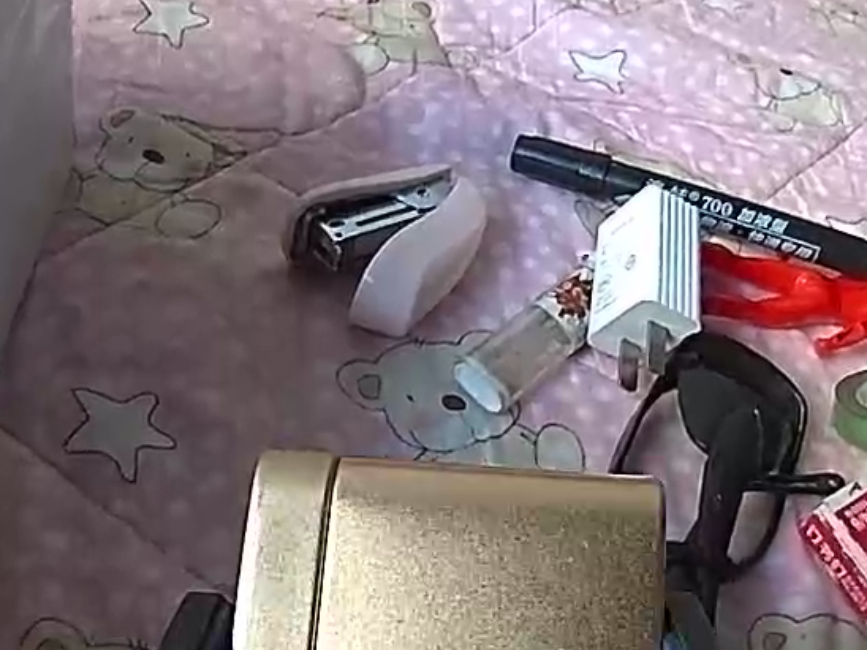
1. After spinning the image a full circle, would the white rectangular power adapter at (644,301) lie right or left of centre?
right
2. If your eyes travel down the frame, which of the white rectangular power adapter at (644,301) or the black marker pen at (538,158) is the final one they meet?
the white rectangular power adapter
